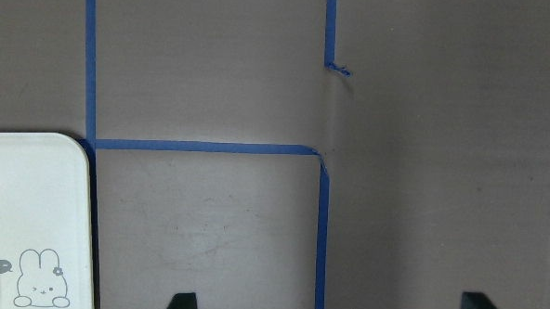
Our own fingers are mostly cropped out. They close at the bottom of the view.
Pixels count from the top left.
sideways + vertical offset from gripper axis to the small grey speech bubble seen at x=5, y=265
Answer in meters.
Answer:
left: 0.32 and down: 0.10
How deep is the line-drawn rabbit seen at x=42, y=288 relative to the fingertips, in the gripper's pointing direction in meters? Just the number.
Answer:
0.28
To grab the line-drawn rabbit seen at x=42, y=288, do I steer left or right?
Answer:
left
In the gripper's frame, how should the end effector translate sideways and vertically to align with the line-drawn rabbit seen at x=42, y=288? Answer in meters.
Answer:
left: 0.28 and down: 0.12
